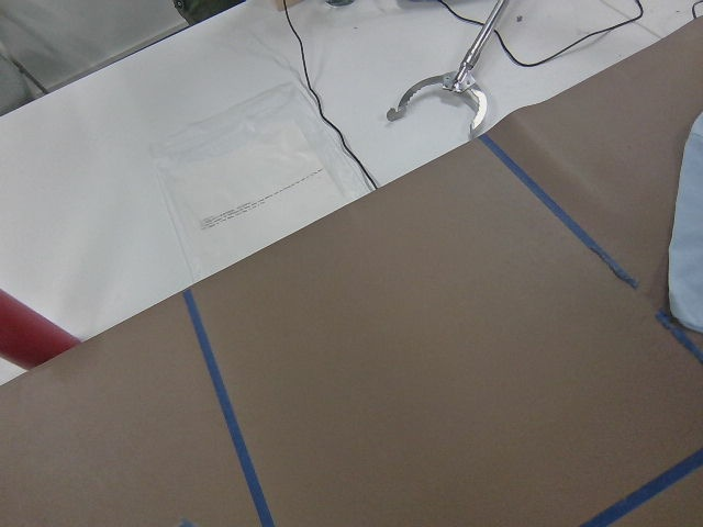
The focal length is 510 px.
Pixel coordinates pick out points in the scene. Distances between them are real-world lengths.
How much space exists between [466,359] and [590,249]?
0.178m

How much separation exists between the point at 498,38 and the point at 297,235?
0.549 meters

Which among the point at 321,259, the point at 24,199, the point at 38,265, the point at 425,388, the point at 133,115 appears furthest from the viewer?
the point at 133,115

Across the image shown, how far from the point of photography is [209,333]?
55.5 centimetres

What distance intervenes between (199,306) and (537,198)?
1.308 ft

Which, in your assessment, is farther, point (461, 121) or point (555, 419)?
point (461, 121)

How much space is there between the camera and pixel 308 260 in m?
0.581

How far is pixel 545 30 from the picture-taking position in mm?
872

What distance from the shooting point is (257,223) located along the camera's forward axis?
0.758m

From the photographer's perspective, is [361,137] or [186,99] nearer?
[361,137]

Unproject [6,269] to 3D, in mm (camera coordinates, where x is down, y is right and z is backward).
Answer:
(5, -544, -801)

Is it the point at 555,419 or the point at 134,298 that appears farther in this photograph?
the point at 134,298

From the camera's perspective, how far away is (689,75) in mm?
626

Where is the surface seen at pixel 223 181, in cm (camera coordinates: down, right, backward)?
(-13.5, -20.4, -81.3)

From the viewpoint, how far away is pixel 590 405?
0.453 metres

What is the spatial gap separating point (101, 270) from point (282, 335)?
38.3 centimetres

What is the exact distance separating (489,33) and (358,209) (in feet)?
1.502

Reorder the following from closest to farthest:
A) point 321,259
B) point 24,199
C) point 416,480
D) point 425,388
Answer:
point 416,480 → point 425,388 → point 321,259 → point 24,199

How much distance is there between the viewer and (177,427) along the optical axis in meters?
0.507

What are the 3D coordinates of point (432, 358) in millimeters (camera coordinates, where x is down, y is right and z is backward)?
(90, 78, -499)

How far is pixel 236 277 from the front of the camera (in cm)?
58.7

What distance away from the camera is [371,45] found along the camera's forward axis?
928mm

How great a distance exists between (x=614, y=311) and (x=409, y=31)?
0.660 metres
